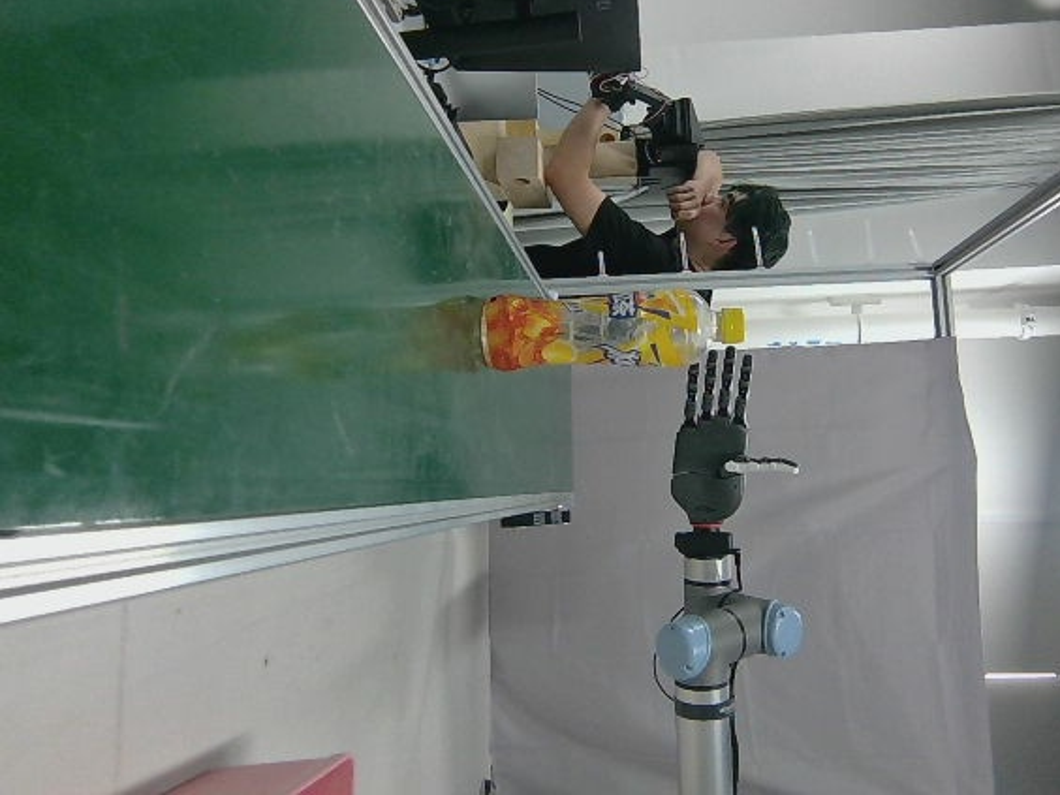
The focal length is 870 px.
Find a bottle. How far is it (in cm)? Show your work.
Pixel: (611, 342)
Opposite edges: (612, 295), (614, 362)
Apparent size = sqrt((614 - 612)^2 + (362 - 295)^2) = 67 px
Physical size ≈ 6.3 cm
Distance = focal length * physical size / apparent size = 870 * 6.3 / 67 = 81.8 cm
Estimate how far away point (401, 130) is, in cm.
51.4
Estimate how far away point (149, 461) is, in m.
0.243
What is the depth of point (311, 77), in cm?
37.5
